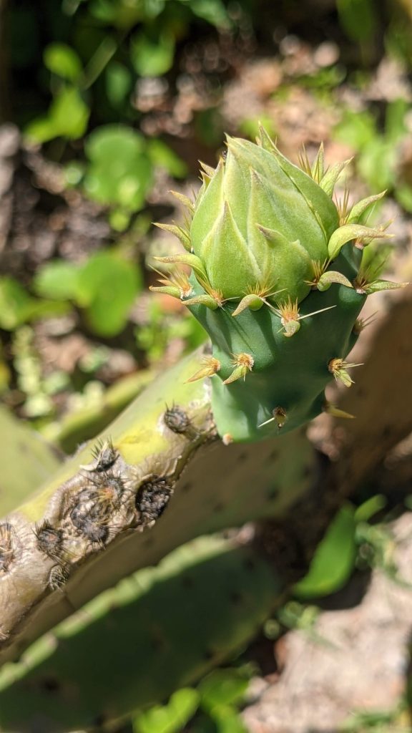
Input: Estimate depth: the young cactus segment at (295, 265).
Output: about 8.3 in
